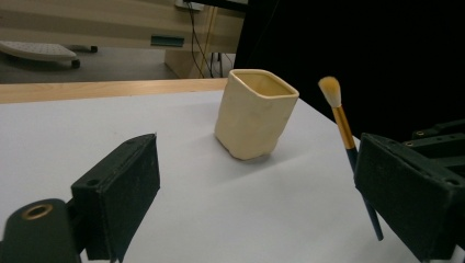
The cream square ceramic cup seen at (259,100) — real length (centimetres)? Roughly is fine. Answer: approx. 14 centimetres
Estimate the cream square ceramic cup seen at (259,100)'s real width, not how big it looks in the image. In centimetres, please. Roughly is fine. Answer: approx. 9 centimetres
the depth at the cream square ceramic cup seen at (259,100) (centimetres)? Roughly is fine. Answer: approx. 29 centimetres
